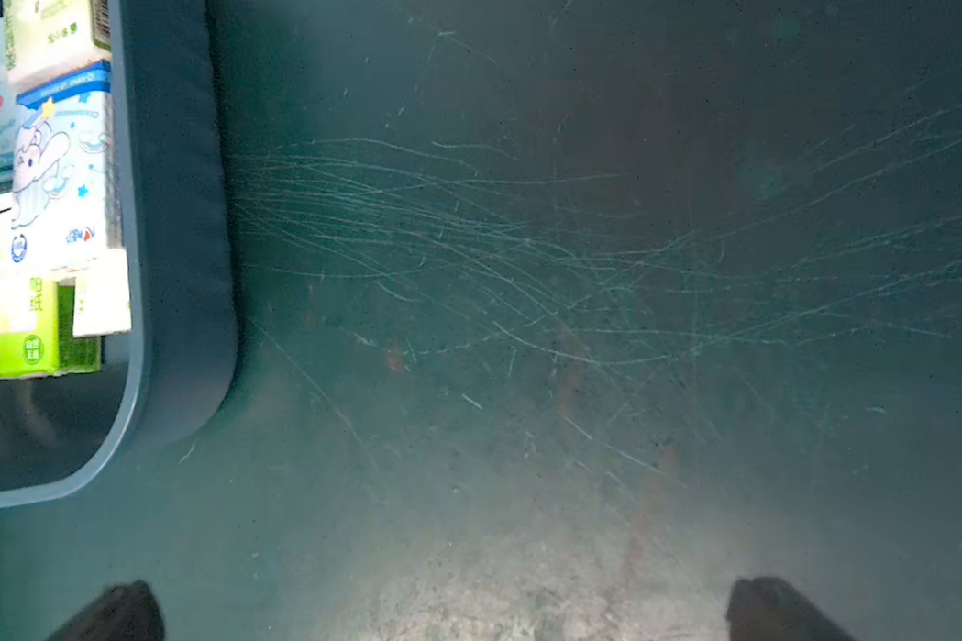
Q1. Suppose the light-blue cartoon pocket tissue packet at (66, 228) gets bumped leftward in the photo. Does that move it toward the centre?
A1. No.

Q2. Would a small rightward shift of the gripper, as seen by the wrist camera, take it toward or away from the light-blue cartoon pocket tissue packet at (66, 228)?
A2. Away from.

